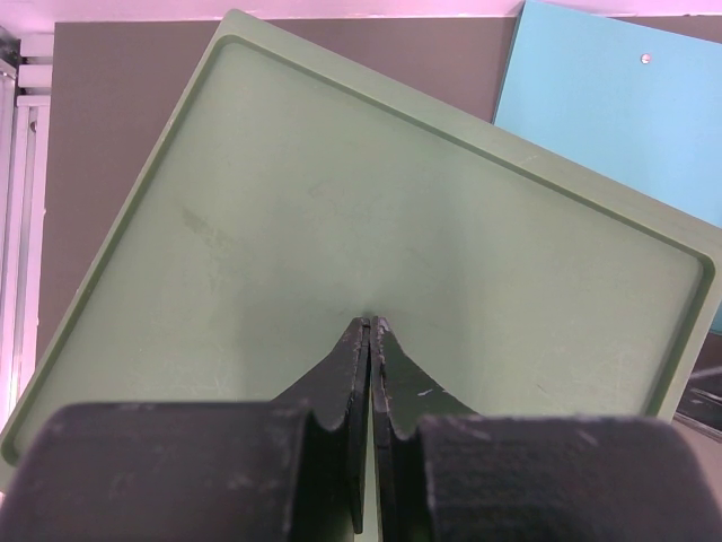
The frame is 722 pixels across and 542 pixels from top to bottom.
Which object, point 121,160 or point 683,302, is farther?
point 121,160

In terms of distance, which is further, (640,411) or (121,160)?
(121,160)

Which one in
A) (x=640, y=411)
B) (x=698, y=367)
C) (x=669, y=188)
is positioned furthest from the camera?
(x=669, y=188)

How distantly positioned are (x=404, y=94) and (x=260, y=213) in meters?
0.066

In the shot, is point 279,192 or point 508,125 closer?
point 279,192

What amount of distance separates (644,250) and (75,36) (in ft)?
1.543

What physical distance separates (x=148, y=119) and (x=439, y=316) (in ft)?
1.139

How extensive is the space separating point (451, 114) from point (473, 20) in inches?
11.47

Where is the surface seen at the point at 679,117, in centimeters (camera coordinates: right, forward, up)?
(26.7, 37.1, 13.1)

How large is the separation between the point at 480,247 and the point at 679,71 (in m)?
0.357

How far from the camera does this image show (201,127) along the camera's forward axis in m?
0.162

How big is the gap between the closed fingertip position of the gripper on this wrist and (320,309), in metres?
0.018

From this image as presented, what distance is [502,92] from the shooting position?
0.377 metres

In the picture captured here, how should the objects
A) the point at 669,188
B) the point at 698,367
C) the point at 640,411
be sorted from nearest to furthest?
1. the point at 640,411
2. the point at 698,367
3. the point at 669,188

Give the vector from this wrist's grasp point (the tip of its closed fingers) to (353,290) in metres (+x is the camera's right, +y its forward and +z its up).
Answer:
(-0.005, 0.004, 0.013)

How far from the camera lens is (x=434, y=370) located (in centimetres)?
14.9

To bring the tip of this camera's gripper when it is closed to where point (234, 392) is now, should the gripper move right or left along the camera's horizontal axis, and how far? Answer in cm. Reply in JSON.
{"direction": "left", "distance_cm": 4.7}

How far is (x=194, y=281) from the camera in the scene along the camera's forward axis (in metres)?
0.156

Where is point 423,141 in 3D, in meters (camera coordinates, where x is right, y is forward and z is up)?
(0.020, 0.156, 0.046)

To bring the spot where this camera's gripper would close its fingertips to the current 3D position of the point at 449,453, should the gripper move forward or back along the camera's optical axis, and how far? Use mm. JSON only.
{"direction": "back", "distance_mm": 116}

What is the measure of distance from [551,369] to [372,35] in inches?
13.47

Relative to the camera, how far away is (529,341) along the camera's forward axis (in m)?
0.148

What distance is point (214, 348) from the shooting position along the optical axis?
0.154 meters

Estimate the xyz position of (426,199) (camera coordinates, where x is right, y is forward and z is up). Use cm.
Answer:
(2.1, 15.4, 2.5)

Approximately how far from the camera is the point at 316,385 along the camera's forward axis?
0.091 metres

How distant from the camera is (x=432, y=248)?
15.3 centimetres

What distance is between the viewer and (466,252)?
0.498ft
